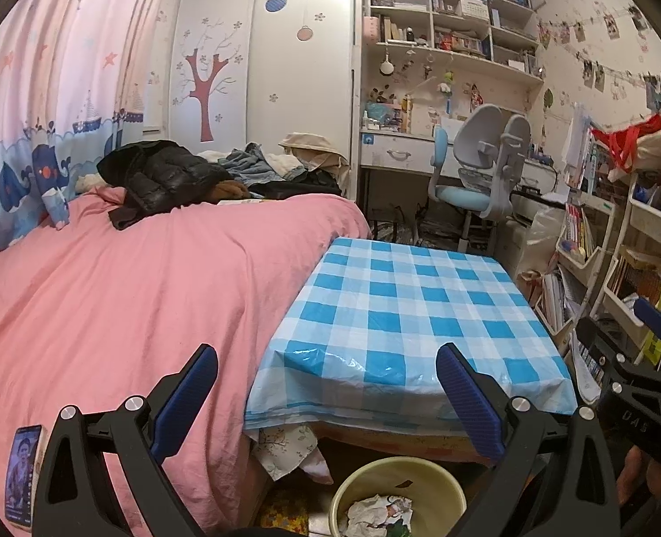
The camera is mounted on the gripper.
Does point column 260, row 104 sit beyond the 90 centimeters mark from the camera? Answer in JSON. Answer: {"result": true}
Does point column 323, row 110 sit beyond the 50 centimeters mark from the camera? Answer in JSON. Answer: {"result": true}
Does point column 388, row 368 sit beyond the 50 centimeters mark from the camera? Answer in JSON. Answer: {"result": false}
Does point column 244, row 195 sit beyond the 50 centimeters mark from the camera? Answer in JSON. Answer: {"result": true}
